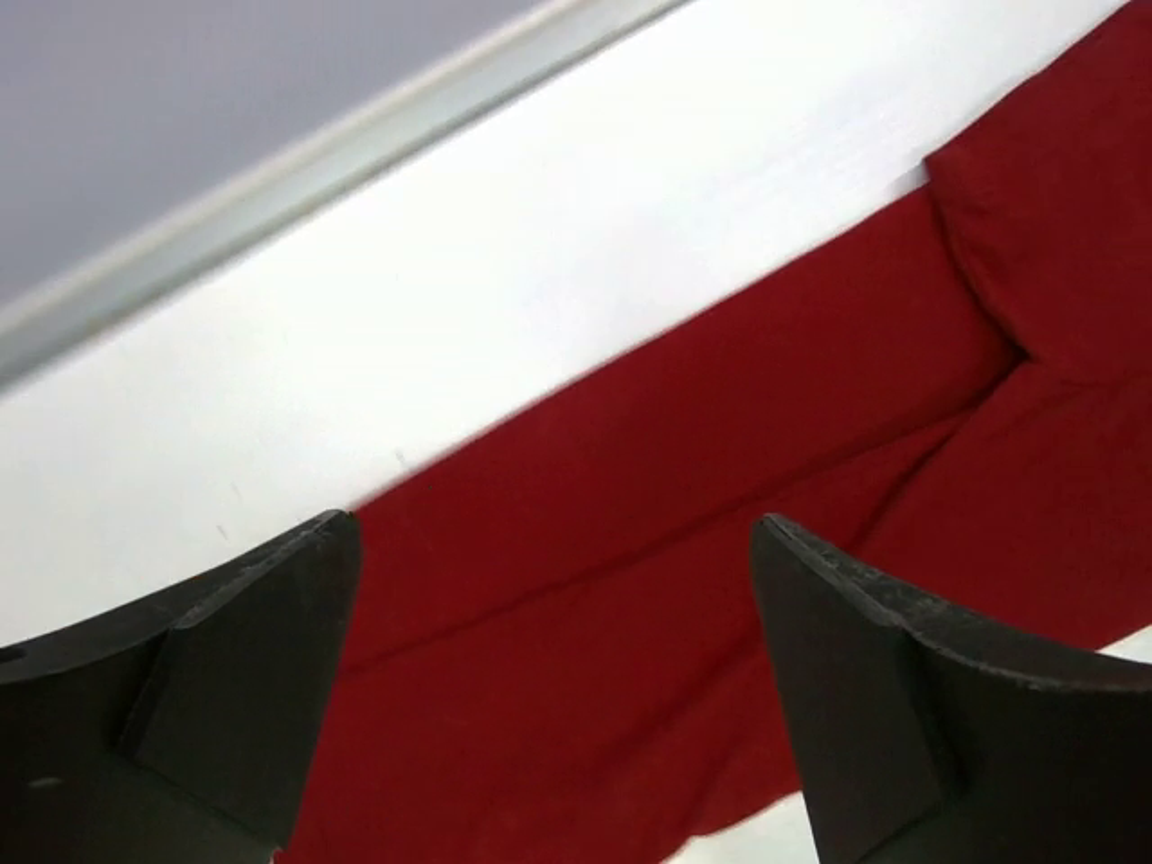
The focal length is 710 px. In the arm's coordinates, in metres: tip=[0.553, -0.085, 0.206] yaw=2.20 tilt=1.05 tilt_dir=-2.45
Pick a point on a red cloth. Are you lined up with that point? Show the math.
Red cloth: at (553, 697)
Spot straight below the gripper: (612, 535)
Error right in the image ≈ -0.027 m
Error up in the image ≈ -0.072 m
Image right, in the arm's axes = (cos(yaw), sin(yaw)) = (cos(2.20), sin(2.20)) = (-0.589, 0.808)
Image up, in the arm's axes = (-sin(yaw), cos(yaw)) = (-0.808, -0.589)
Move = error right × image right + error up × image up = -0.027 × (-0.589, 0.808) + (-0.072) × (-0.808, -0.589) = (0.074, 0.021) m
New position = tip + move = (0.553, -0.085) + (0.074, 0.021) = (0.627, -0.064) m
Length of the move = √(0.074² + 0.021²) = 0.077 m
Lined up (within 0.02 m)? 0.077 ≥ 0.02, so no
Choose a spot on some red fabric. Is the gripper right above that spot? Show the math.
Red fabric: at (1041, 188)
Spot straight below the gripper: (612, 535)
Error right in the image ≈ 0.196 m
Error up in the image ≈ 0.153 m
Image right, in the arm's axes = (cos(yaw), sin(yaw)) = (cos(2.20), sin(2.20)) = (-0.589, 0.808)
Image up, in the arm's axes = (-sin(yaw), cos(yaw)) = (-0.808, -0.589)
Move = error right × image right + error up × image up = 0.196 × (-0.589, 0.808) + 0.153 × (-0.808, -0.589) = (-0.239, 0.068) m
New position = tip + move = (0.553, -0.085) + (-0.239, 0.068) = (0.314, -0.017) m
Length of the move = √((-0.239)² + 0.068²) = 0.248 m
Lined up (within 0.02 m)? 0.248 ≥ 0.02, so no
